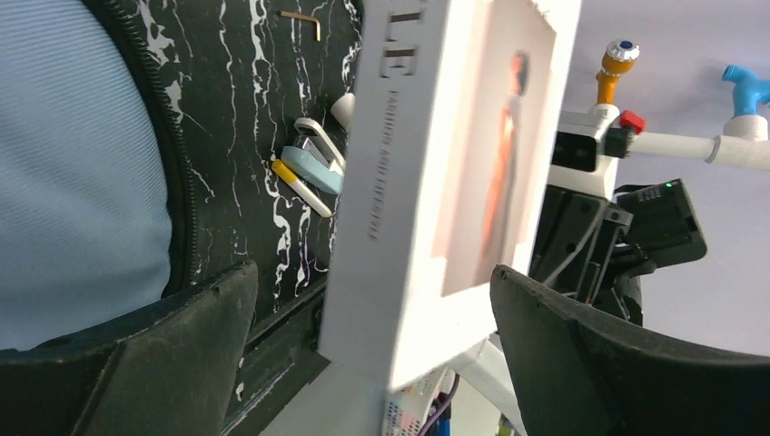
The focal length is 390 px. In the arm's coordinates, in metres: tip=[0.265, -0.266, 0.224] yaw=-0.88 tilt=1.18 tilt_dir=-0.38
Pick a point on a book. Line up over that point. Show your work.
Book: at (427, 183)
Where the gripper would land: (57, 190)
Offset right in the picture ≈ 0.021 m
Offset up in the picture ≈ 0.030 m
Picture right, in the arm's axes = (cos(yaw), sin(yaw)) = (cos(-0.88), sin(-0.88)) = (0.637, -0.771)
Picture up, in the arm's axes = (-sin(yaw), cos(yaw)) = (0.771, 0.637)
Move = offset right × picture right + offset up × picture up = 0.021 × (0.637, -0.771) + 0.030 × (0.771, 0.637) = (0.037, 0.003) m
New position = tip + move = (0.265, -0.266) + (0.037, 0.003) = (0.302, -0.263) m
Length of the move = √(0.037² + 0.003²) = 0.037 m
Lined up before moving (within 0.02 m)? 0.037 ≥ 0.02, so no
